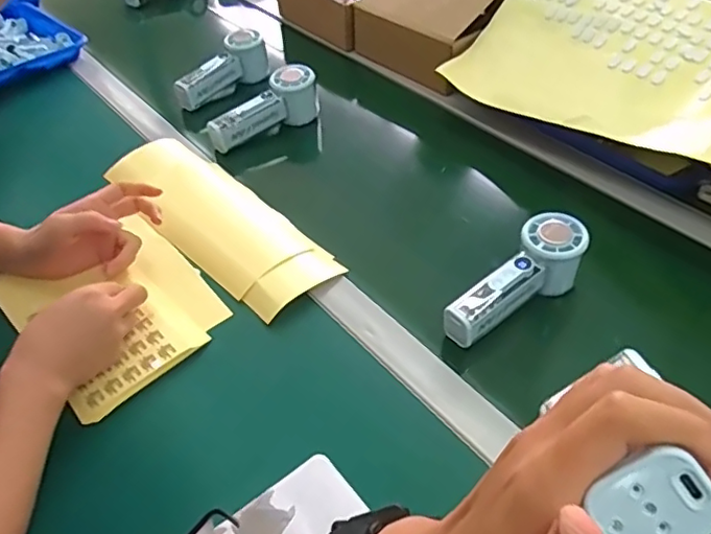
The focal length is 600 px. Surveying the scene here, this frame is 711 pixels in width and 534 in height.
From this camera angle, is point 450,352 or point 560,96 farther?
point 560,96

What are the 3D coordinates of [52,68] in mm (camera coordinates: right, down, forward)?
(-456, -299, 902)

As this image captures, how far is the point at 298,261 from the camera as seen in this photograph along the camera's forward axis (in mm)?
581

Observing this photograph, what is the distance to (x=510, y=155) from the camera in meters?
0.84

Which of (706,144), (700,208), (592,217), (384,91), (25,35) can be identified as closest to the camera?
(706,144)

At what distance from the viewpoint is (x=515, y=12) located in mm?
769

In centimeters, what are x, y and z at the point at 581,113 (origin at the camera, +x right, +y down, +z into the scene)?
(24.8, -16.9, 66.3)

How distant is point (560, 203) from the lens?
80.0 centimetres

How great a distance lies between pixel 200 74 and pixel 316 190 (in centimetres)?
22.5

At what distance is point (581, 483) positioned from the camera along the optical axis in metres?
0.20

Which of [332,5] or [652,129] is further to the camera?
[332,5]

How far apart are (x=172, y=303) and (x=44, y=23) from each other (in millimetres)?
768

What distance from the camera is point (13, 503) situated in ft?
1.33

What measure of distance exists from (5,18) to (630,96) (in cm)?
94.2

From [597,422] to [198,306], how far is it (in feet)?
1.37

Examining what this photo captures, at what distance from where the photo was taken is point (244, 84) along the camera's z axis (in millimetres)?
878

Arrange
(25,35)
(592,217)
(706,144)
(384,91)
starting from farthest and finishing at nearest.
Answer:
(25,35) → (384,91) → (592,217) → (706,144)

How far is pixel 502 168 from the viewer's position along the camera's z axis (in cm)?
86.0

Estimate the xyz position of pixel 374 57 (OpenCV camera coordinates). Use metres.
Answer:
(0.027, -0.307, 0.885)

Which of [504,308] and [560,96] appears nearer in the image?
[504,308]

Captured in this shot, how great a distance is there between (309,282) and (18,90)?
0.61 meters

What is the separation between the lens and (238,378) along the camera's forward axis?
0.53m

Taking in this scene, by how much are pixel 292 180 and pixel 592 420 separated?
0.69 meters
